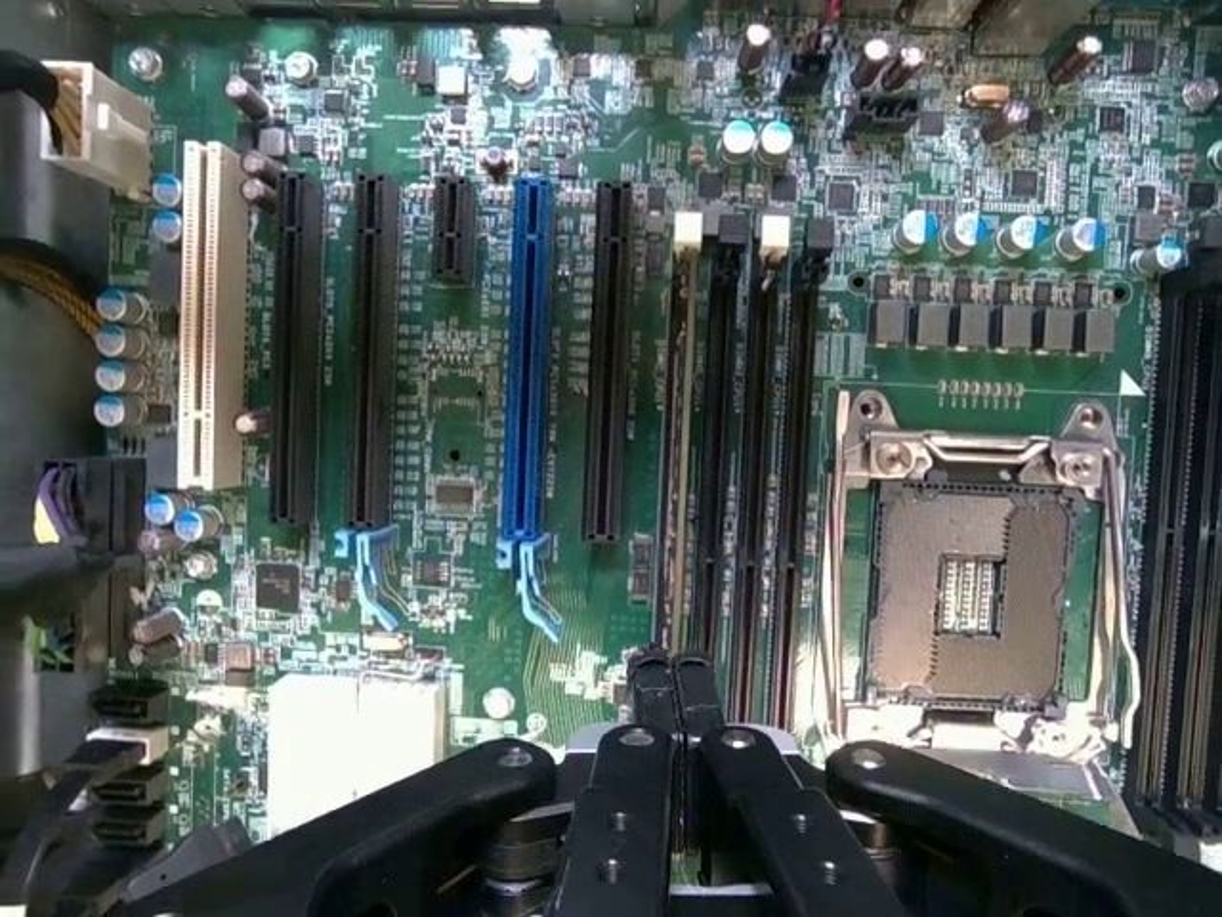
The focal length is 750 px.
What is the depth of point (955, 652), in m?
0.19
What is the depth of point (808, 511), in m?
0.19
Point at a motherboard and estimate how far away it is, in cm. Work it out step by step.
Position in the image: (537, 352)
Edges: (106, 425), (1148, 411)
Span in the image = √((1148 − 106)² + (425 − 411)²) = 1042 px
Physical span ≈ 26.8 cm
Depth = focal length × physical span ÷ span in the image = 750 × 26.8 ÷ 1042 = 19.3 cm
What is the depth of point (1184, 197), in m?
0.19
